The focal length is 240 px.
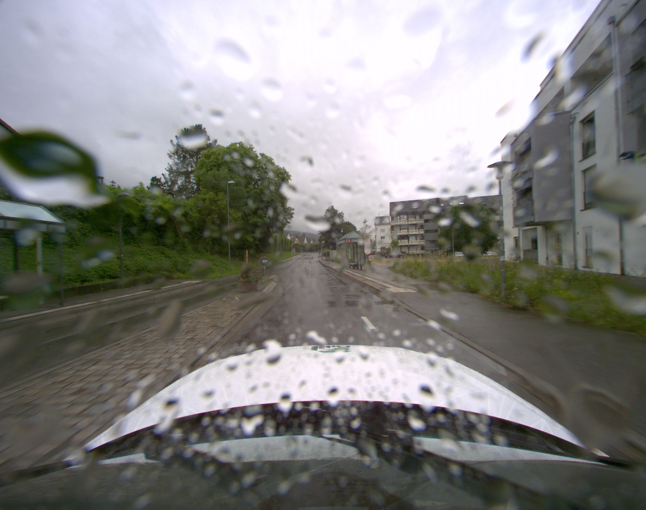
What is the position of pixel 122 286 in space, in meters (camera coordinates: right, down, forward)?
(-9.85, 1.55, 11.60)

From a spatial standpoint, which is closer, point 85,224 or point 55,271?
point 55,271

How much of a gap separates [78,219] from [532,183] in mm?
26932

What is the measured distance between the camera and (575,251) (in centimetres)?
1520

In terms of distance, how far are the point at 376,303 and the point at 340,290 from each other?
266 cm

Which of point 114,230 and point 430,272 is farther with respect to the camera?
point 114,230

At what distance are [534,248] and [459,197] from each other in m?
44.5

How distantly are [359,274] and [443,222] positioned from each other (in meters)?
48.6

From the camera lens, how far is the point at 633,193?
8.74m

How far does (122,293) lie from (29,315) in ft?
12.1

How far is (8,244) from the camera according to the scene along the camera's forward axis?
30.0 feet

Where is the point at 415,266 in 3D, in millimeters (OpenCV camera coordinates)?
(5427, 796, 14847)

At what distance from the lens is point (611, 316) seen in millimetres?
4997

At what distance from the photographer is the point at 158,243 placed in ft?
55.8

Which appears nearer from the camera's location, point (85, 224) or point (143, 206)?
point (85, 224)

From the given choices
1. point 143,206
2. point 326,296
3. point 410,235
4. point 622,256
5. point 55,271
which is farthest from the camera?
point 410,235

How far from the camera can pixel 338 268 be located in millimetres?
21210

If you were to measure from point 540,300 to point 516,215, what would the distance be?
16326 mm

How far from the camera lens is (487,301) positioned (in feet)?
23.8

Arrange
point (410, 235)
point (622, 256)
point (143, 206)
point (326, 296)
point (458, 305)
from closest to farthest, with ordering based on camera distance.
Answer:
point (458, 305)
point (326, 296)
point (622, 256)
point (143, 206)
point (410, 235)

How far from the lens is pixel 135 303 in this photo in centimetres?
907

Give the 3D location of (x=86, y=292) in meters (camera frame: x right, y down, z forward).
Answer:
(-10.02, 1.61, 10.05)

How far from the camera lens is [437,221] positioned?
62.1 metres
